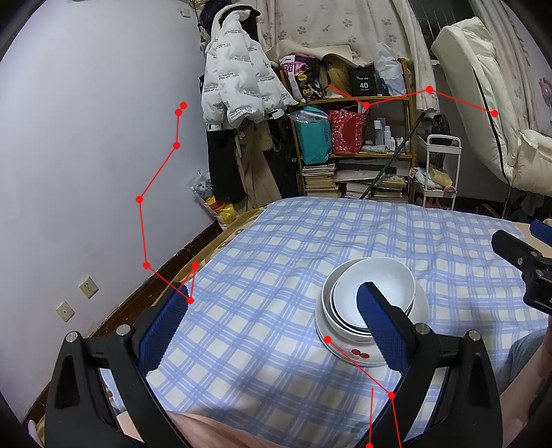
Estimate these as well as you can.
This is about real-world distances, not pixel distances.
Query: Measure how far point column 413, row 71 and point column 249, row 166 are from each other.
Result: Approx. 43.4 inches.
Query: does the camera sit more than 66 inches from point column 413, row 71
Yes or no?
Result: No.
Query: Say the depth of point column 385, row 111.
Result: Approx. 41.9 inches.
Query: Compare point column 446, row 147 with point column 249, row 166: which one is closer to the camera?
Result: Point column 446, row 147.
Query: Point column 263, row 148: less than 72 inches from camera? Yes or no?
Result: Yes.
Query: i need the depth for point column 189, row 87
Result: Approx. 43.7 inches.
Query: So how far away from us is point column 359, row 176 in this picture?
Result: Approx. 45.6 inches.
